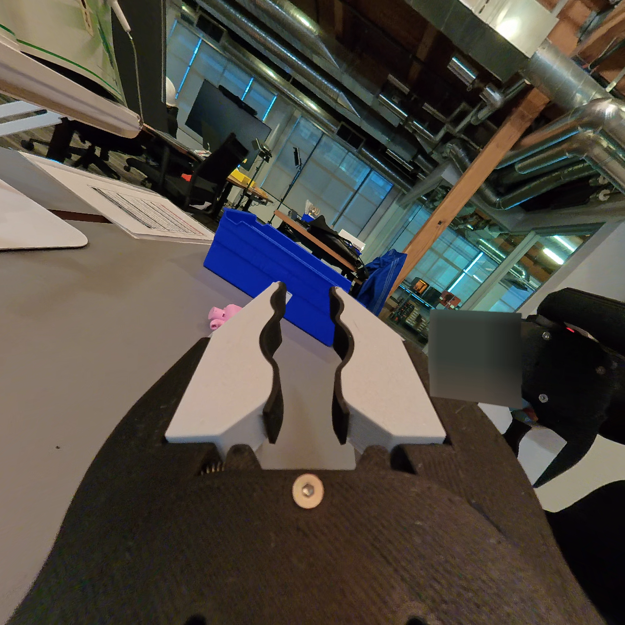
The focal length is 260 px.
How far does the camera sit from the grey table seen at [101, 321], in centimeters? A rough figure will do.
22 cm
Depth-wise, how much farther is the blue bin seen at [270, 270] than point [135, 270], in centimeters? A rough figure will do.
13 cm
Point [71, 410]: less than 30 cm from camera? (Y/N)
Y
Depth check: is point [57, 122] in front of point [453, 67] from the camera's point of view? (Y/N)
Y
